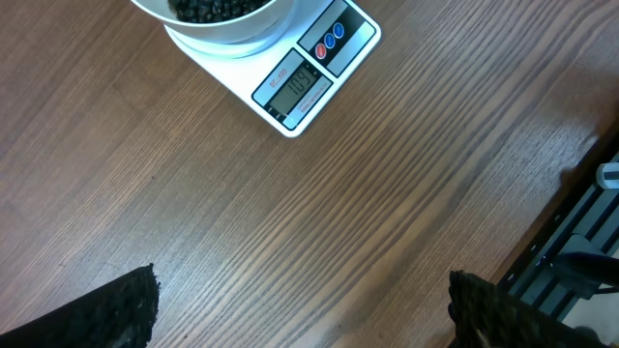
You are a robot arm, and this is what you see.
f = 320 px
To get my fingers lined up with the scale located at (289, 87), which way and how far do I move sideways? Left: 2.1 centimeters.
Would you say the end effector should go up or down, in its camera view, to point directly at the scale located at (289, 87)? Up.
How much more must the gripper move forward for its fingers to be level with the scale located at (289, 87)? 25.4 centimeters.
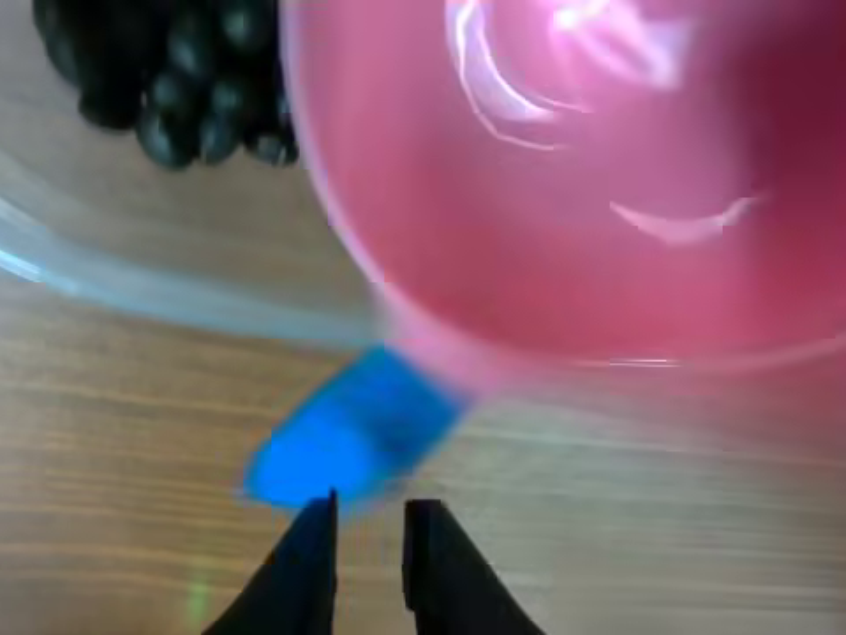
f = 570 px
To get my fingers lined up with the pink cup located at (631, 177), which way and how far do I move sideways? Right: 6.6 centimeters.
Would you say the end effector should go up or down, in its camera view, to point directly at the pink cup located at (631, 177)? Up.
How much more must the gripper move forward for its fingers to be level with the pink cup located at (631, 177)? 8.1 centimeters.
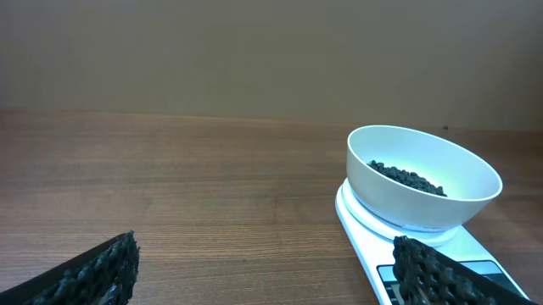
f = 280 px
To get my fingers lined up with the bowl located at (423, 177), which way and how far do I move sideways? Right: 21.4 centimeters.
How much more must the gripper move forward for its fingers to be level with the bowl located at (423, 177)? 26.3 centimeters.
